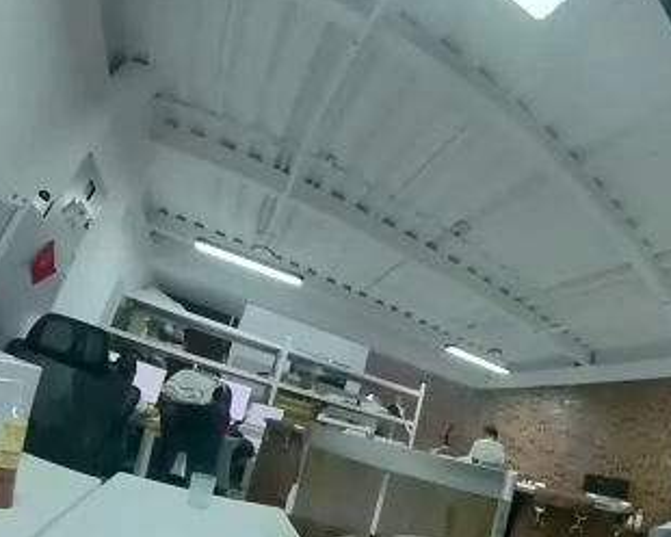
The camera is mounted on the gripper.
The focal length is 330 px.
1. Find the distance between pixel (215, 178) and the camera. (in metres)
3.131 m
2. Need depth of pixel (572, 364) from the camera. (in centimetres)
387.6 cm
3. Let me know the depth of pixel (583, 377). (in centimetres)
352.7 cm
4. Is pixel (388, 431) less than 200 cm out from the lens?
no
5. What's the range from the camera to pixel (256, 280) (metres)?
4.461 m
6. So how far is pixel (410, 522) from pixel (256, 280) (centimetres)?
399.4 cm
